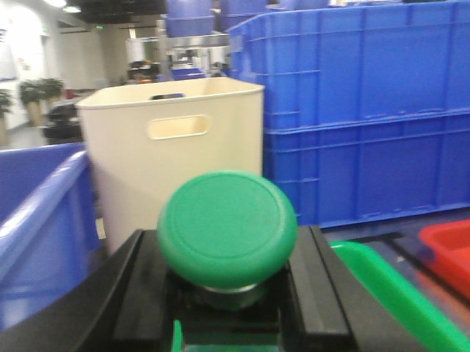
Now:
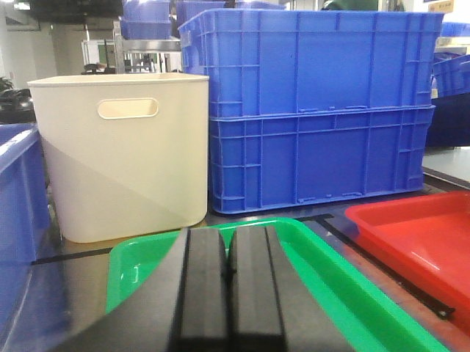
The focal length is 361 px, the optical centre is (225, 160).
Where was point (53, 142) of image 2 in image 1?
[103, 165]
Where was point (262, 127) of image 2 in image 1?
[321, 139]
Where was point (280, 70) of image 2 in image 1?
[342, 74]
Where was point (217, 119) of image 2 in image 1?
[272, 132]
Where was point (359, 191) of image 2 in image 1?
[432, 205]
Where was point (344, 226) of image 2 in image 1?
[416, 250]
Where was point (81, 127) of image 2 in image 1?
[131, 149]
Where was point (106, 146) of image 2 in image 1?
[157, 166]
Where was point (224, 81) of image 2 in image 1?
[279, 89]
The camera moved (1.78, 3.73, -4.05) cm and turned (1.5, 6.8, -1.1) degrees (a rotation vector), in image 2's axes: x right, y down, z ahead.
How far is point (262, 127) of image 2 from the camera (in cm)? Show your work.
Same point in image 1: (321, 139)
Lens distortion: small
With the camera's turn undone = (321, 139) rotated by (-1.5, -6.8, 1.1) degrees = (277, 150)
Shift in y = 150 − 127 = 23 px
Pixels from centre = 150 − 160 = -10 px
Depth = (focal length × move down − pixels from centre × move ahead) / shift = (361 × 3.73 − (-10) × (-4.05)) / 23 = (1346.53 − 40.5) / 23 = 1306.03 / 23 = 56.8 cm
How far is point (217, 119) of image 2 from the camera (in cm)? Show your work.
Same point in image 1: (272, 132)
Lens distortion: small
With the camera's turn undone = (272, 132) rotated by (-1.5, -6.8, 1.1) degrees = (229, 142)
Shift in y = 142 − 119 = 23 px
Pixels from centre = 142 − 160 = -18 px
Depth = (focal length × move down − pixels from centre × move ahead) / shift = (361 × 3.73 − (-18) × (-4.05)) / 23 = (1346.53 − 72.9) / 23 = 1273.63 / 23 = 55.4 cm
